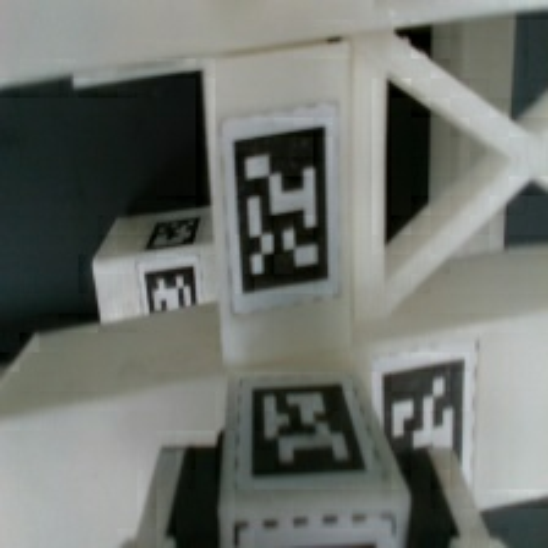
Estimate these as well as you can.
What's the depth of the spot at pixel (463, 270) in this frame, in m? 0.110 m
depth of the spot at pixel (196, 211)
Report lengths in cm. 18.4 cm
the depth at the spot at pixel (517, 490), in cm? 10.1 cm
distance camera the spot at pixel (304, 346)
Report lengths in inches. 3.7 in
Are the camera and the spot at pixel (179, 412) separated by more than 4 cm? yes
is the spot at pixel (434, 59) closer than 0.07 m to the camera no
